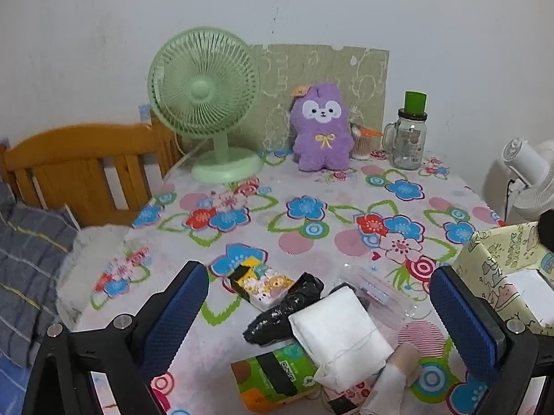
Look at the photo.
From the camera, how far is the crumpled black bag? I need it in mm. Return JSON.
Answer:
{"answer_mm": 256}
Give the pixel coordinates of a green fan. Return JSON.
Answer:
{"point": [206, 105]}
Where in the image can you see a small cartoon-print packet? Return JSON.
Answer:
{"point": [261, 283]}
